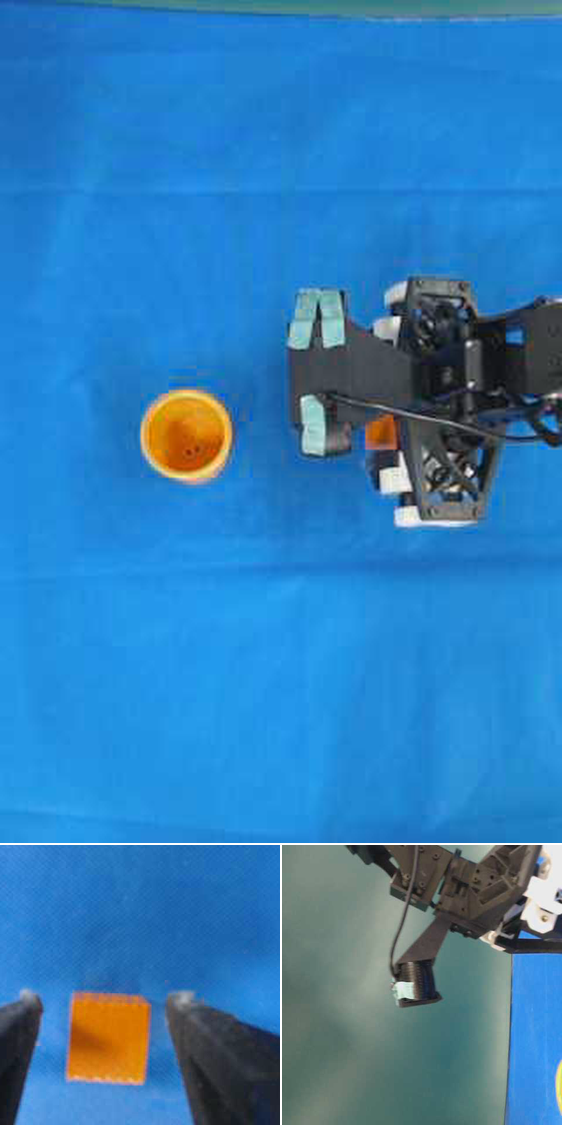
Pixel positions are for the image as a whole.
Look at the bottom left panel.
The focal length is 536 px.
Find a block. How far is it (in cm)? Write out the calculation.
Location: (108, 1038)
Edge pixels: (68, 1035), (149, 1041)
Apparent size = sqrt((149 - 68)**2 + (1041 - 1035)**2) = 81 px
Physical size ~ 2.5 cm
Distance from the camera = focal length * physical size / apparent size = 536 * 2.5 / 81 = 16.5 cm
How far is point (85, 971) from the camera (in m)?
0.188
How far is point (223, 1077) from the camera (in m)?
0.105
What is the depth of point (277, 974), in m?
0.190
